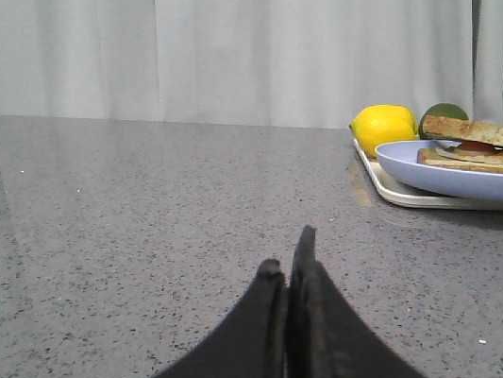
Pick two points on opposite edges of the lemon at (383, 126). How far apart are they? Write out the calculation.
Actual size ≈ 8.5 cm
Edges: (357, 140), (412, 112)
Apparent size = √((412 - 357)² + (140 - 112)²) = 62 px
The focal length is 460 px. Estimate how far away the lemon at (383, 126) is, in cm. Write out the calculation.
Depth = focal length · actual size / apparent size = 460 · 8.5 / 62 = 63.1 cm
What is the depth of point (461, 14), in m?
0.720
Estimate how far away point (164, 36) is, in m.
0.718
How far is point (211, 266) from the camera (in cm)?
33.1
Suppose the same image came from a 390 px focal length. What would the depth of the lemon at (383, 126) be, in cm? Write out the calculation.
Depth = focal length · actual size / apparent size = 390 · 8.5 / 62 = 53.5 cm
